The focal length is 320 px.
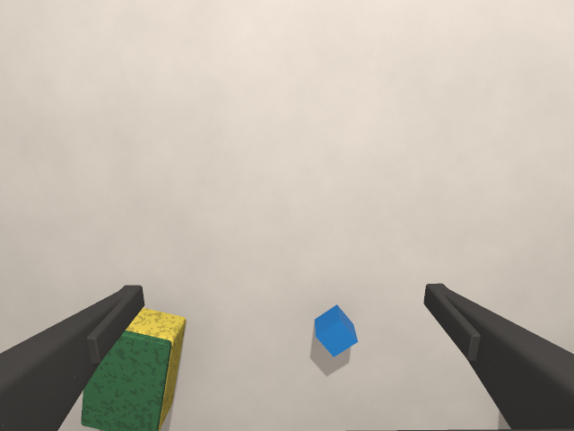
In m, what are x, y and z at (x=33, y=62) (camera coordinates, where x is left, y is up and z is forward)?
(0.174, 0.105, 0.220)

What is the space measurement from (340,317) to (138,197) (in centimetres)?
17.7

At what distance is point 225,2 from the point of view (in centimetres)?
20.5

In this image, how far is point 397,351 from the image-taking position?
0.265 meters

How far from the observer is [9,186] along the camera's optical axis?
244mm

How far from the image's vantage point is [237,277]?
0.255m

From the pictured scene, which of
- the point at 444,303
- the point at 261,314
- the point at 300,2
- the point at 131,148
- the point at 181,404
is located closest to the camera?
the point at 444,303

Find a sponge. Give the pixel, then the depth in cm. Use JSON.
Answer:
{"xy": [136, 375], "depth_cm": 23.8}

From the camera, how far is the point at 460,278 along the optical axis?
0.246m

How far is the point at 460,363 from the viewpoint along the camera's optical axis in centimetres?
26.5

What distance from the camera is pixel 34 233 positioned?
0.830 ft

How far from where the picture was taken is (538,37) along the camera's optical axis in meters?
0.202

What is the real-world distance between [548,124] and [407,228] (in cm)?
11.3

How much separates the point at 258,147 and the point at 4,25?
18.7 centimetres

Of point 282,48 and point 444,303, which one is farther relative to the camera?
point 282,48

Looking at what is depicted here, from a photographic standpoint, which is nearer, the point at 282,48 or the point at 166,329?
the point at 282,48

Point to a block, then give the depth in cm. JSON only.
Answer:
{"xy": [335, 330], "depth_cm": 23.7}

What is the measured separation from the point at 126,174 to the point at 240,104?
100 millimetres

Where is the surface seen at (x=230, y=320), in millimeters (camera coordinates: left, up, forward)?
(47, -86, 265)
